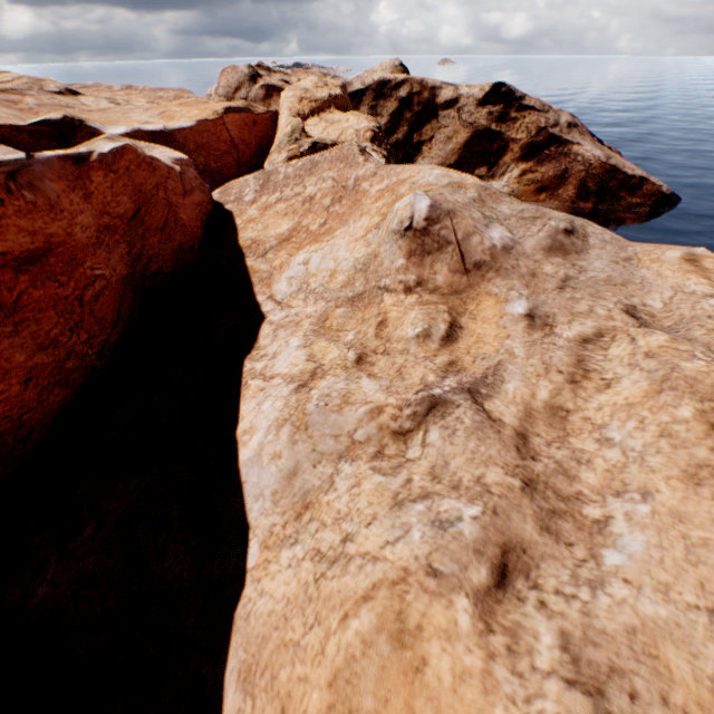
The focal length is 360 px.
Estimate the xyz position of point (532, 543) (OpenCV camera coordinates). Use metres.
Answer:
(3.48, 3.70, 7.07)

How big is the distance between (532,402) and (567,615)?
5.19 metres

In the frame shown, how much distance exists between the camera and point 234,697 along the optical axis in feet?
22.4

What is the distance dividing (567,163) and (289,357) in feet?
127

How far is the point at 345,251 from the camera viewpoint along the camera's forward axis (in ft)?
51.2

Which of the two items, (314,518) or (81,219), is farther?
(81,219)

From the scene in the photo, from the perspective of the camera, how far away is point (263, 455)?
32.7ft

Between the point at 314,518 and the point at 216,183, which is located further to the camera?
the point at 216,183

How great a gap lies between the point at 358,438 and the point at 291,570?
345cm

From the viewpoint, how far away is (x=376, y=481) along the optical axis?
8.57m

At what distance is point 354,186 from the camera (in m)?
17.9

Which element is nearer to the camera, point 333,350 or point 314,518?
point 314,518

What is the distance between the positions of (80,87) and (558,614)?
73534 mm

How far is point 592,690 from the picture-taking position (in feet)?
17.4

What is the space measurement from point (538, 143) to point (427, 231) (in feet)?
109

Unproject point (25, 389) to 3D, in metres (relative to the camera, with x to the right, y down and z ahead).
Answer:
(-9.02, 0.89, 9.70)

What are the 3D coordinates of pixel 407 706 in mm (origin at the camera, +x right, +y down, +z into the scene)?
(804, 5538, 5652)

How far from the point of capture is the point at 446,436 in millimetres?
9031

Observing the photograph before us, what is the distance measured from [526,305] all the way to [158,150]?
19342mm

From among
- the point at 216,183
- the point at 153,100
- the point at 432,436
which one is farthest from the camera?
the point at 153,100

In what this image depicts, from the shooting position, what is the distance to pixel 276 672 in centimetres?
665

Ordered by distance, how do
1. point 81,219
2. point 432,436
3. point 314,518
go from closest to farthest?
point 314,518 < point 432,436 < point 81,219

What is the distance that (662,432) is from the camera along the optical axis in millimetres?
8234
